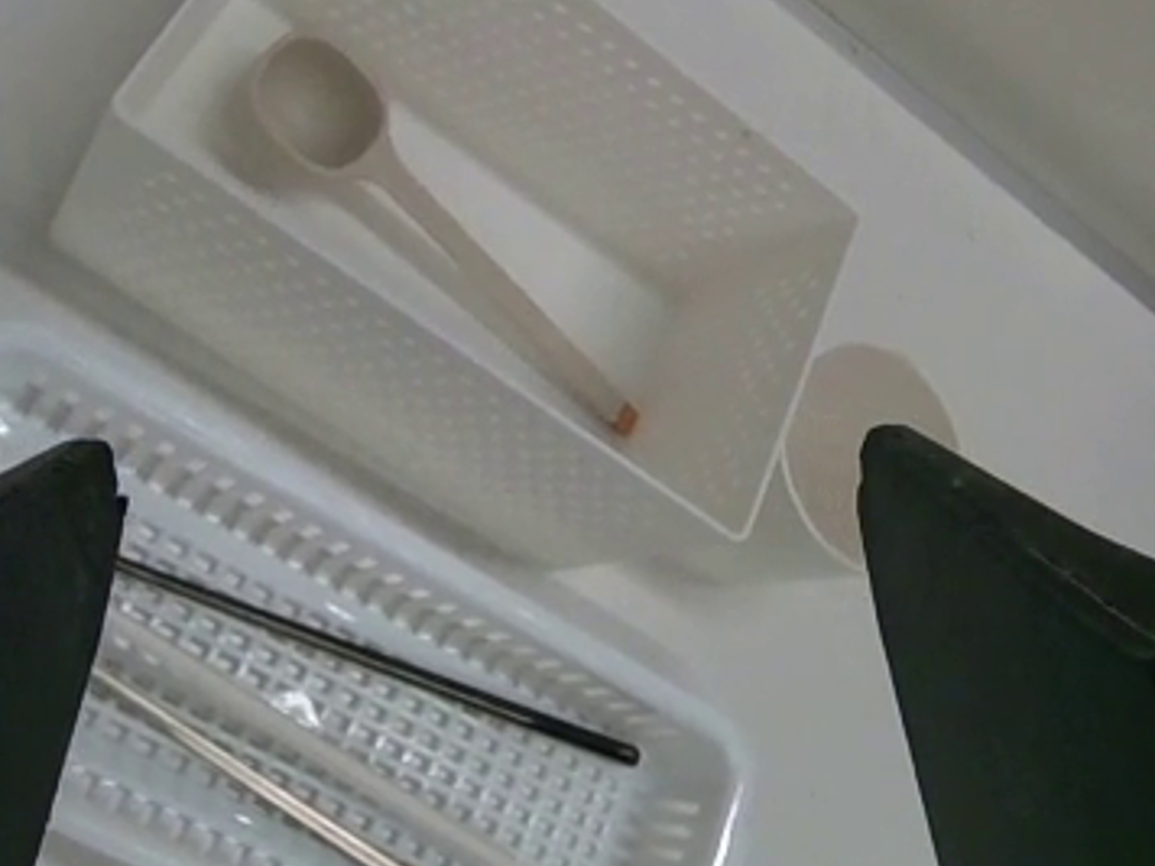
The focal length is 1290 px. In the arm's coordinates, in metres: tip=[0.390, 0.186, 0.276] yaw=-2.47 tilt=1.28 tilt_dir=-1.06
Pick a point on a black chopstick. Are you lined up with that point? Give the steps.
Black chopstick: at (147, 575)
Going straight down, the gripper lands at: (93, 651)
Offset right in the picture ~ 0.011 m
Offset up in the picture ~ 0.020 m
Picture right, in the arm's axes = (cos(yaw), sin(yaw)) = (cos(-2.47), sin(-2.47)) = (-0.783, -0.622)
Picture up, in the arm's axes = (-sin(yaw), cos(yaw)) = (0.622, -0.783)
Move = offset right * picture right + offset up * picture up = 0.011 * (-0.783, -0.622) + 0.020 * (0.622, -0.783) = (0.004, -0.023) m
New position = tip + move = (0.390, 0.186) + (0.004, -0.023) = (0.394, 0.163) m
Distance to move = sqrt(0.004**2 + (-0.023)**2) = 0.023 m
Lined up (within 0.02 m)? 0.023 >= 0.02, so no
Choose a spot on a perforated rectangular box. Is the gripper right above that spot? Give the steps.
Perforated rectangular box: at (637, 205)
Going straight down, the gripper lands at: (93, 651)
Offset right in the picture ~ 0.160 m
Offset up in the picture ~ 0.153 m
Picture right, in the arm's axes = (cos(yaw), sin(yaw)) = (cos(-2.47), sin(-2.47)) = (-0.783, -0.622)
Picture up, in the arm's axes = (-sin(yaw), cos(yaw)) = (0.622, -0.783)
Move = offset right * picture right + offset up * picture up = 0.160 * (-0.783, -0.622) + 0.153 * (0.622, -0.783) = (-0.030, -0.219) m
New position = tip + move = (0.390, 0.186) + (-0.030, -0.219) = (0.360, -0.033) m
Distance to move = sqrt((-0.030)**2 + (-0.219)**2) = 0.221 m
Lined up (within 0.02 m)? 0.221 >= 0.02, so no
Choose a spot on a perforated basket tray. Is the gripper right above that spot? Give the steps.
Perforated basket tray: at (624, 844)
Going straight down, the gripper lands at: (93, 651)
Offset right in the picture ~ 0.171 m
Offset up in the picture ~ -0.053 m
Picture right, in the arm's axes = (cos(yaw), sin(yaw)) = (cos(-2.47), sin(-2.47)) = (-0.783, -0.622)
Picture up, in the arm's axes = (-sin(yaw), cos(yaw)) = (0.622, -0.783)
Move = offset right * picture right + offset up * picture up = 0.171 * (-0.783, -0.622) + (-0.053) * (0.622, -0.783) = (-0.167, -0.065) m
New position = tip + move = (0.390, 0.186) + (-0.167, -0.065) = (0.223, 0.121) m
Distance to move = sqrt((-0.167)**2 + (-0.065)**2) = 0.179 m
Lined up (within 0.02 m)? 0.179 >= 0.02, so no
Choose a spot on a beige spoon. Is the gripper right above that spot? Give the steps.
Beige spoon: at (319, 108)
Going straight down, the gripper lands at: (93, 651)
Offset right in the picture ~ 0.048 m
Offset up in the picture ~ 0.169 m
Picture right, in the arm's axes = (cos(yaw), sin(yaw)) = (cos(-2.47), sin(-2.47)) = (-0.783, -0.622)
Picture up, in the arm's axes = (-sin(yaw), cos(yaw)) = (0.622, -0.783)
Move = offset right * picture right + offset up * picture up = 0.048 * (-0.783, -0.622) + 0.169 * (0.622, -0.783) = (0.068, -0.162) m
New position = tip + move = (0.390, 0.186) + (0.068, -0.162) = (0.458, 0.024) m
Distance to move = sqrt(0.068**2 + (-0.162)**2) = 0.176 m
Lined up (within 0.02 m)? 0.176 >= 0.02, so no
